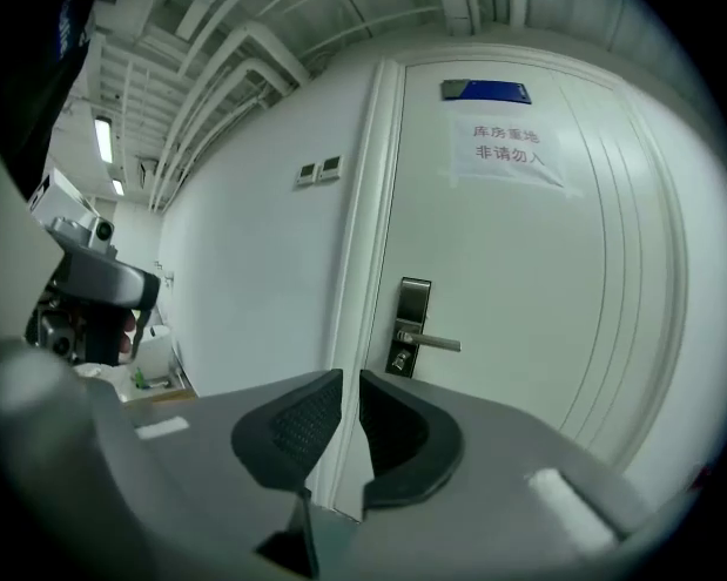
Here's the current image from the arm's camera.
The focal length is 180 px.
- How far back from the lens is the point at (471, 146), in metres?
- 0.347 m.
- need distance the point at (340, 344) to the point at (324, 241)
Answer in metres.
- They're about 0.316 m apart.
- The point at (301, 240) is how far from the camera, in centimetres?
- The depth is 57.9 cm.
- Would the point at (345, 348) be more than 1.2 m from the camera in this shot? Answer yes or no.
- no
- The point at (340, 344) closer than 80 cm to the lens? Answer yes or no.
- yes
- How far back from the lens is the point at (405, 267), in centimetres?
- Around 43.7 cm.
